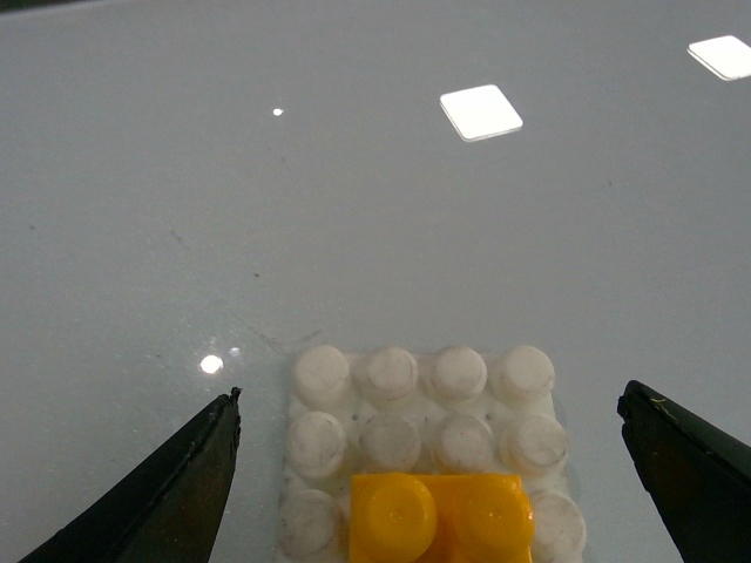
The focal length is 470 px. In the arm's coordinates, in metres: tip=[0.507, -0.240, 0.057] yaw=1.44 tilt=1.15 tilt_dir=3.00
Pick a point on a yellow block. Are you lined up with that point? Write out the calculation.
Yellow block: pixel (434, 516)
Where the gripper would land if it went straight down: (391, 469)
Error right in the picture ~ 0.014 m
Error up in the picture ~ -0.014 m
Picture right, in the arm's axes = (cos(yaw), sin(yaw)) = (cos(1.44), sin(1.44)) = (0.130, 0.991)
Picture up, in the arm's axes = (-sin(yaw), cos(yaw)) = (-0.991, 0.130)
Move = error right * picture right + error up * picture up = 0.014 * (0.130, 0.991) + (-0.014) * (-0.991, 0.130) = (0.016, 0.012) m
Target = tip + move = (0.507, -0.240) + (0.016, 0.012) = (0.523, -0.228) m
Distance to move = sqrt(0.016**2 + 0.012**2) = 0.02000 m
Lined up (within 0.02 m)? 0.02000 >= 0.02, so no
